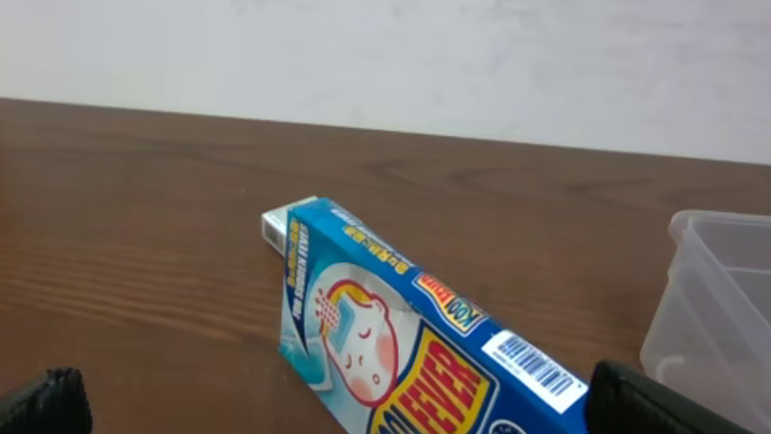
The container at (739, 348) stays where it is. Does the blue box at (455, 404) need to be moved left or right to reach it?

right

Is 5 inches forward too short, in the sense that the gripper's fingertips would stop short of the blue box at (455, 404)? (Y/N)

N

